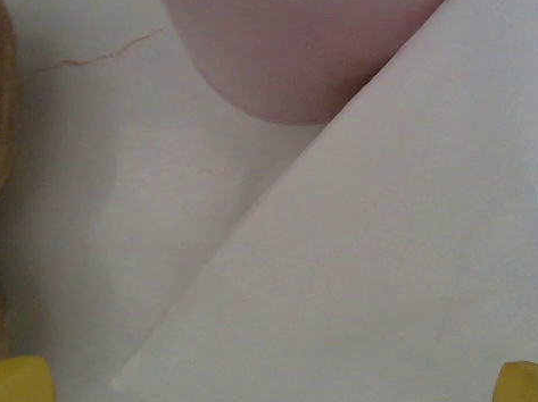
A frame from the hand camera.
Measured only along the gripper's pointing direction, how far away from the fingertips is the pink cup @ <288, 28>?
In the pointing direction, the distance still to close between the jaws and the pink cup @ <288, 28> is 0.051 meters.

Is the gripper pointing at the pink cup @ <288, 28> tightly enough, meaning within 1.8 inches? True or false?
False

